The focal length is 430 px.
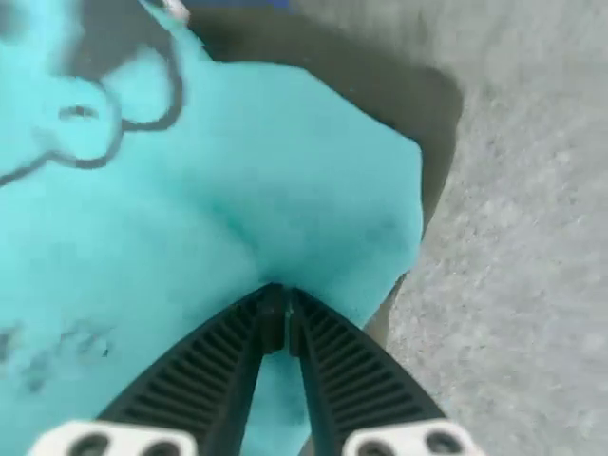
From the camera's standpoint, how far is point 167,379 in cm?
9.2

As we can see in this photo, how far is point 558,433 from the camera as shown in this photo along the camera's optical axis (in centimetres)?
22.7

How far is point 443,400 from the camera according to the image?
0.21 meters

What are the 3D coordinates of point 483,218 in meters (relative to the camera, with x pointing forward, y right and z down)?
(0.205, 0.081, -0.005)

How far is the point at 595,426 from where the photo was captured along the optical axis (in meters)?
0.23

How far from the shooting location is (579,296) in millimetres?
220

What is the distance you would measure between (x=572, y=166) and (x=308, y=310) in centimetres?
16.5

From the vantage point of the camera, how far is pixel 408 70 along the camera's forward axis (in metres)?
0.18

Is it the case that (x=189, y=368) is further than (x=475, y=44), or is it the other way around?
(x=475, y=44)

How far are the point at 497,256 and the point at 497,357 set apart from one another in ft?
0.17

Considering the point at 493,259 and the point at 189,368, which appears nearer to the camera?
the point at 189,368

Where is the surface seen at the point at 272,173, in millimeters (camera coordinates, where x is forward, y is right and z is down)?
(130, -13, -17)

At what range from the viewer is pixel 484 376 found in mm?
213

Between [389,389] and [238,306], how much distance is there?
49 millimetres

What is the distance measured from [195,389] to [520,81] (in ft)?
0.64

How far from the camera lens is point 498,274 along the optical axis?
210 mm

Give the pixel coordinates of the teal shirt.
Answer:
(191,210)

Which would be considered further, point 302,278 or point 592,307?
point 592,307
